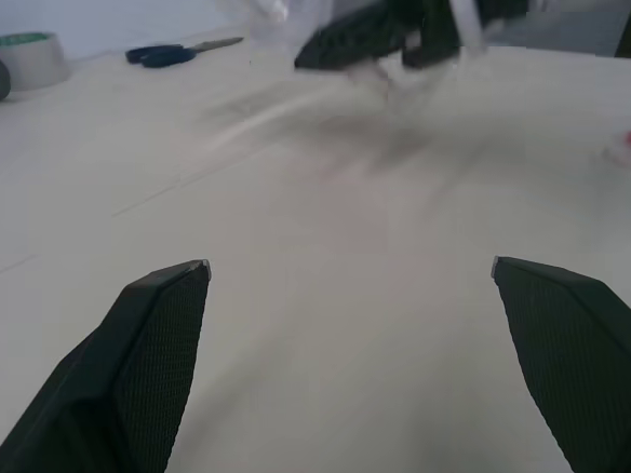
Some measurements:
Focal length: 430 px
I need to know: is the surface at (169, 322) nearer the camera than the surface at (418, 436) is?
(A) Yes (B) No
(A)

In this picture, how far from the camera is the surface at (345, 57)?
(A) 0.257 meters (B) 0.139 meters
(A)

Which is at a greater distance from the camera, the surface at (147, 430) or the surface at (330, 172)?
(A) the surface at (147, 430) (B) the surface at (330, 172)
(B)

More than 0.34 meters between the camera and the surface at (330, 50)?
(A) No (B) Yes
(A)

